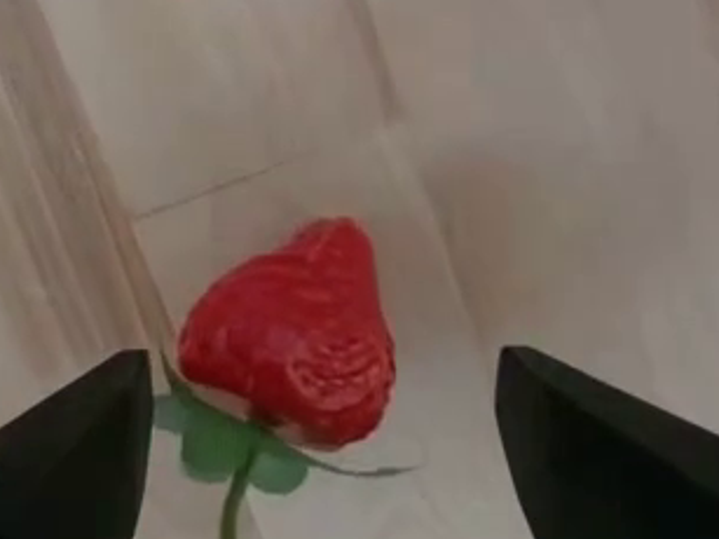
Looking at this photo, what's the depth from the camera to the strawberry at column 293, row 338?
Approximately 9.6 cm.

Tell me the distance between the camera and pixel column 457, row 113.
Approximately 12.1 cm.

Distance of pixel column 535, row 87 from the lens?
Approximately 12.1 cm.

